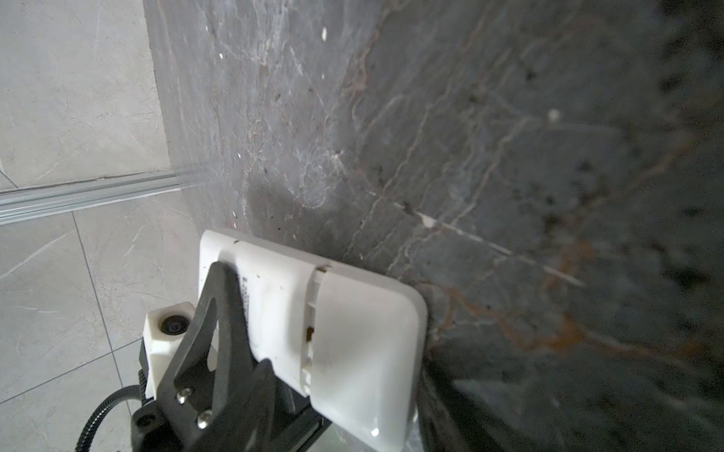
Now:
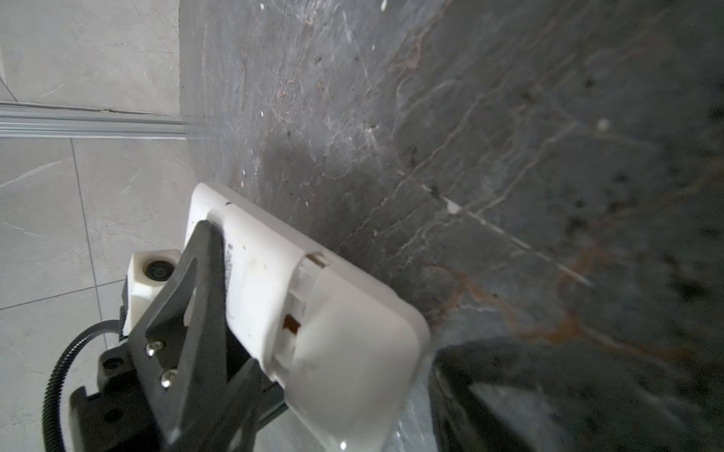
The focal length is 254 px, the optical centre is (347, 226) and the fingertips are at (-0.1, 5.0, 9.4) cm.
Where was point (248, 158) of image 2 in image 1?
[235, 200]
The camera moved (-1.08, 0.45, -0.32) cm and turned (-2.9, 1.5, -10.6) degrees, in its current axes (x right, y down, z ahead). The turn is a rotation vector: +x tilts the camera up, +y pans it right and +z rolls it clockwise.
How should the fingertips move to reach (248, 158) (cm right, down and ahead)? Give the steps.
Match in image 1: (235, 200)
Lens distortion: small
Corrected for the turn = (235, 200) rotated by (2.9, -1.5, 10.6) degrees = (234, 165)
Disparity in x = 234 − 248 = -14 px
Pixels from centre = 234 − 347 = -113 px
Depth = (focal length × move right − pixels from centre × move ahead) ÷ disparity = (254 × (-1.08) − (-113) × (-0.32)) ÷ (-14) = (-274.32 − 36.16) ÷ (-14) = -310.48 ÷ (-14) = 22.2 cm
Right of the camera ≈ -8.6 cm
Down from the camera ≈ -5.6 cm
Offset = (right, down, depth) − fingertips = (-8.6, -5.6, 22.2) − (-0.1, 5.0, 9.4) = (-8.5, -10.6, 12.8) cm
Is that point where the fingertips would close? no
